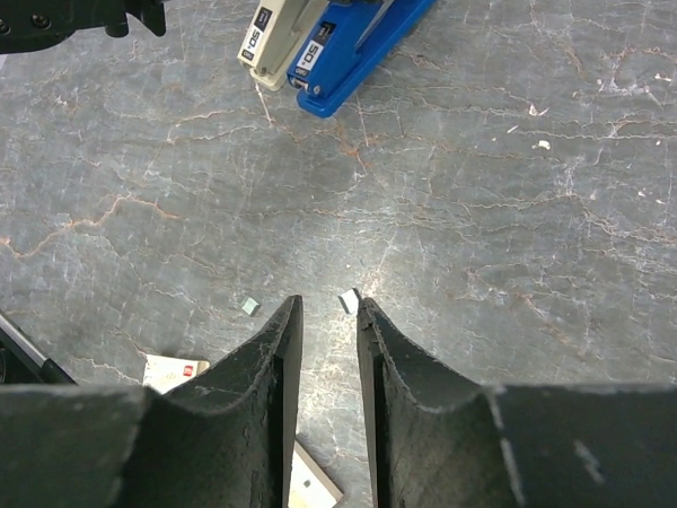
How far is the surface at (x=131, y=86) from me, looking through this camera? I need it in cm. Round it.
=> 44 centimeters or so.
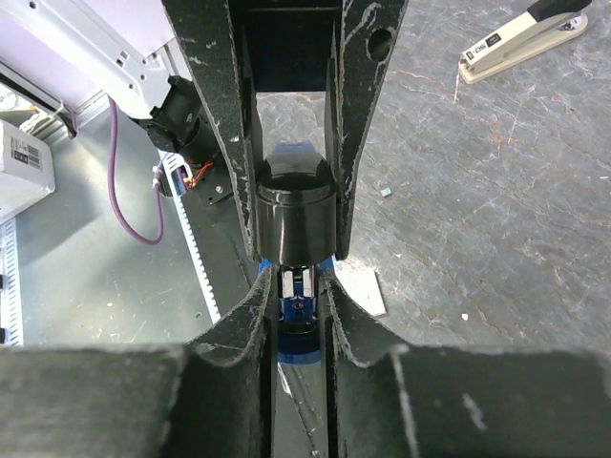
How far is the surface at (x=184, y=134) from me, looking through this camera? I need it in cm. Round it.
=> 50 centimeters or so.
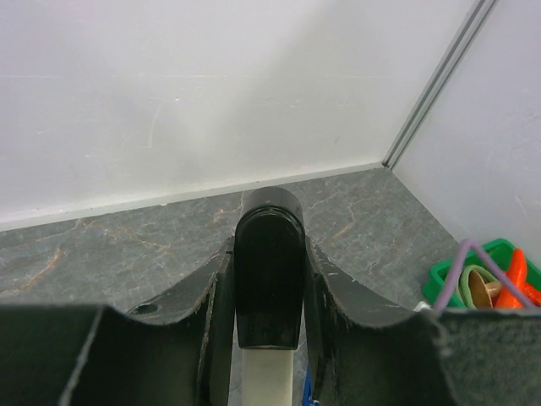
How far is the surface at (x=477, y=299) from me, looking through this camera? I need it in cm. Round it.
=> 57 centimeters or so.
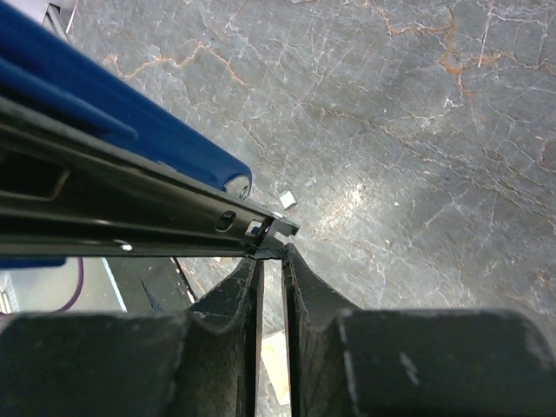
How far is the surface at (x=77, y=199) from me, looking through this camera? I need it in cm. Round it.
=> 7 centimeters or so.
